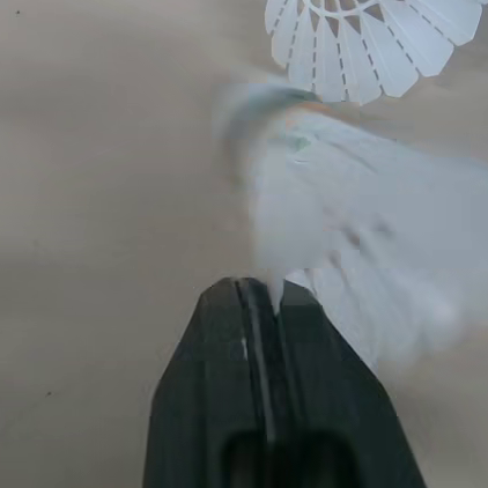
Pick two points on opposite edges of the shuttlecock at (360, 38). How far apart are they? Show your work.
Physical size: about 6.9 cm
Opposite edges: (272, 38), (472, 38)
Size in the image = 472 - 272 = 200 px
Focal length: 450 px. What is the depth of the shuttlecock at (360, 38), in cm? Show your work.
Depth = focal length * physical size / size in the image = 450 * 6.9 / 200 = 15.5 cm
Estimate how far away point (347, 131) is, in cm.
14.5
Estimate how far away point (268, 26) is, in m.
0.165
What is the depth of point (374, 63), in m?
0.151
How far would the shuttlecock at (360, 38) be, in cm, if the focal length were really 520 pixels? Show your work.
Depth = focal length * physical size / size in the image = 520 * 6.9 / 200 = 17.9 cm
